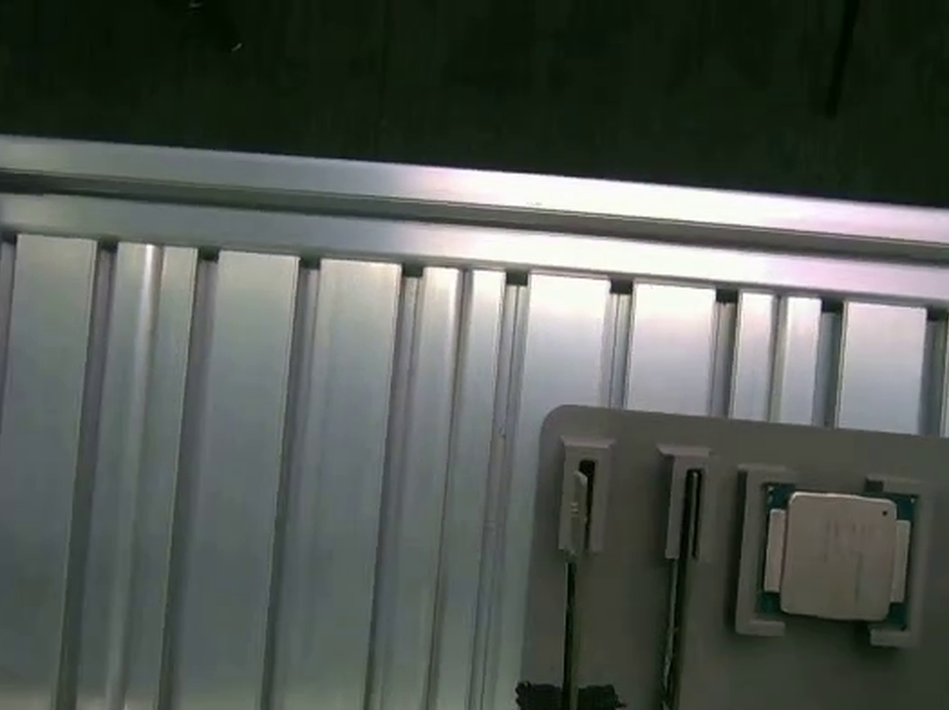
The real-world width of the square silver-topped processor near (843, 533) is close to 0.04 metres.
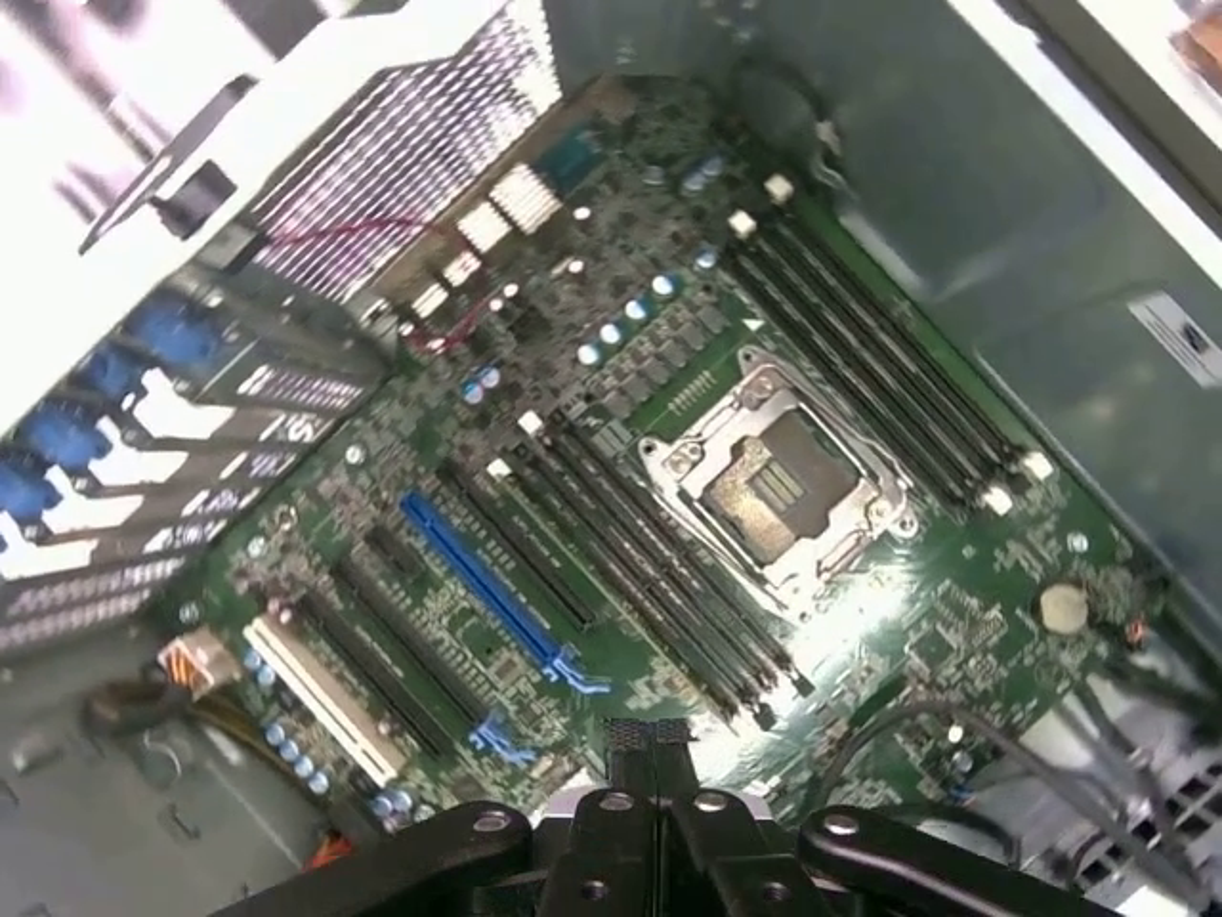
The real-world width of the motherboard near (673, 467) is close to 0.31 metres.
